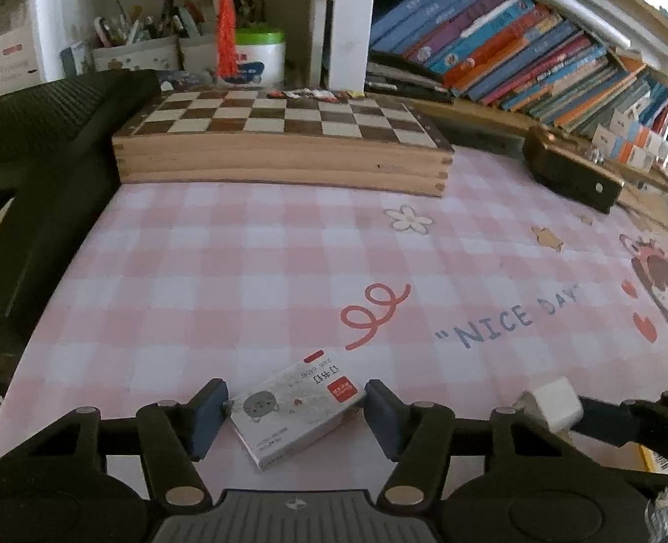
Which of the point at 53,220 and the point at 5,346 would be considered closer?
the point at 5,346

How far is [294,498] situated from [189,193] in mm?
267

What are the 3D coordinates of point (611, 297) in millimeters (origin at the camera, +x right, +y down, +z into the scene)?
(244, 17, 260)

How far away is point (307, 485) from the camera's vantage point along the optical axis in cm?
13.5

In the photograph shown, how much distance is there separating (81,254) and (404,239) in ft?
0.750

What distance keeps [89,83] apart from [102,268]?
28.7cm

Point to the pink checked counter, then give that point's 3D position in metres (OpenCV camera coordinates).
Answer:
(258, 266), at (-0.046, -0.003, 0.227)

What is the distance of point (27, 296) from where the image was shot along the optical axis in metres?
0.177

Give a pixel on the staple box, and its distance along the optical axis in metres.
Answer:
(298,412), 0.142 metres

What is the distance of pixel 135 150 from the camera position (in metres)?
0.267

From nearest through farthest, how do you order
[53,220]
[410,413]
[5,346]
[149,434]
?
[149,434] → [410,413] → [5,346] → [53,220]

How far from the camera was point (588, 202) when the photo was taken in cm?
38.2

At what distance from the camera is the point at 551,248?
295mm

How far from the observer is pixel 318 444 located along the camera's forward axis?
0.149 metres

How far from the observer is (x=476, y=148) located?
44.3 centimetres

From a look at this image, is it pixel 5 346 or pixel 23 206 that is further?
pixel 23 206

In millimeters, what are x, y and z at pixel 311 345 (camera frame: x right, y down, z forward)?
(-11, 38, 188)

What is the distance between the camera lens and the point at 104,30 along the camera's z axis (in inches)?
15.77

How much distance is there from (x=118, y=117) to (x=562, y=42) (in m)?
0.600
